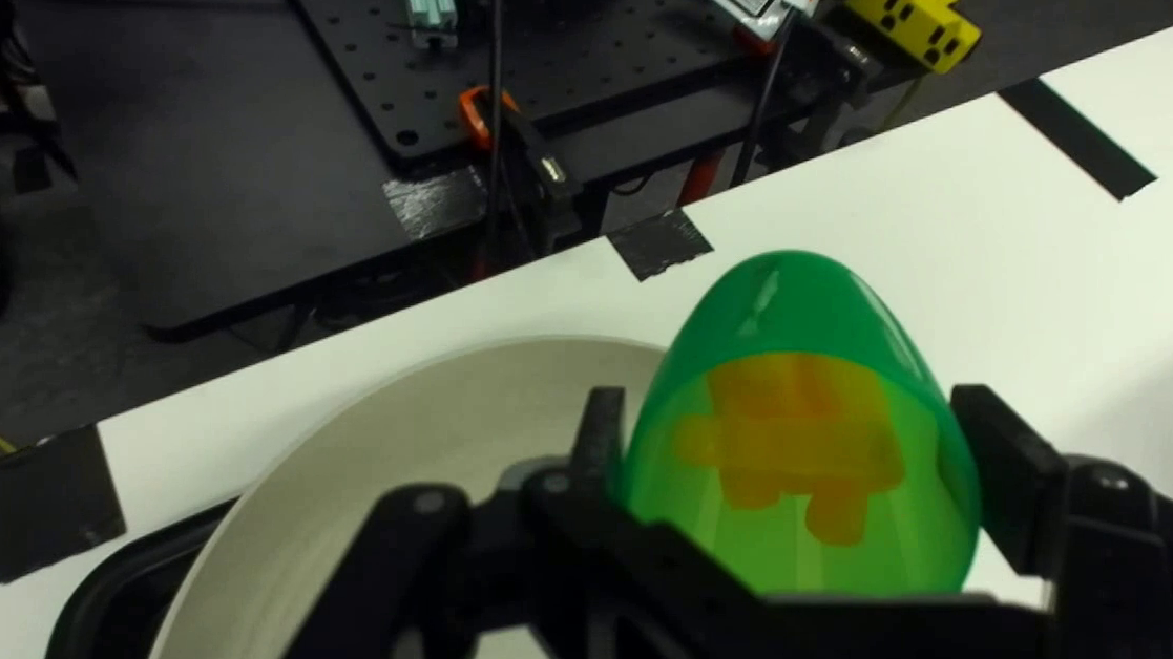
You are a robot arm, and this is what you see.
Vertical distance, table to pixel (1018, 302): 0.00 m
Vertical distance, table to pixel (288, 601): 0.03 m
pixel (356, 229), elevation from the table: 0.00 m
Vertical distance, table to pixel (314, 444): 0.06 m
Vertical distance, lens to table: 0.31 m
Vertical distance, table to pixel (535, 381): 0.04 m
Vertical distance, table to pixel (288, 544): 0.04 m
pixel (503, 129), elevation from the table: 0.02 m
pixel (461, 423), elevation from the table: 0.04 m
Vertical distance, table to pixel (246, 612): 0.04 m
